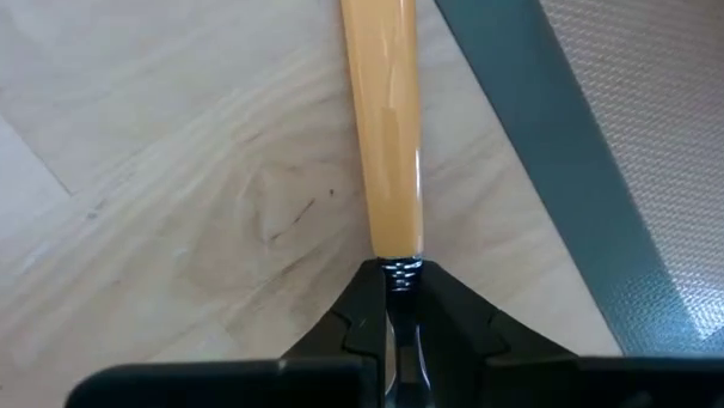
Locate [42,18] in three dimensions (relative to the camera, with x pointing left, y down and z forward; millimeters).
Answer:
(75, -43, 90)

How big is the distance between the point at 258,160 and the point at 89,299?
6.0 cm

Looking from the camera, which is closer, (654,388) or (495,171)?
(654,388)

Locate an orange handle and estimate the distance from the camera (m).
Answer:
(380, 108), 0.095 m

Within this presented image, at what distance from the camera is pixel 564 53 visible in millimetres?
105

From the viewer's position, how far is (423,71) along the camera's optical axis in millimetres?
101

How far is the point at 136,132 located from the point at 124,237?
28 mm

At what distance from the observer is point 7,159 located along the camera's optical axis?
0.10m

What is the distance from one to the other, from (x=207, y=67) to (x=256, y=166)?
27 mm

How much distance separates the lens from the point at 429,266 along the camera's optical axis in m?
0.10

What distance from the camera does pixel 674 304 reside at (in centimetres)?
12.4

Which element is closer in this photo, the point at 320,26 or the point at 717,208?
the point at 320,26

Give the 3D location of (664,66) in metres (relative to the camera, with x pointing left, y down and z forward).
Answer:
(-0.086, -0.039, 0.109)

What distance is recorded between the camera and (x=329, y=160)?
0.341 feet

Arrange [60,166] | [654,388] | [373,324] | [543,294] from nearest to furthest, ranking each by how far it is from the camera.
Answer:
[654,388], [373,324], [60,166], [543,294]

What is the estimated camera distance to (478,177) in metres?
0.11

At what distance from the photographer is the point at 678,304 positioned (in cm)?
12.4

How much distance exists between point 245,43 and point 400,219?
0.06 meters
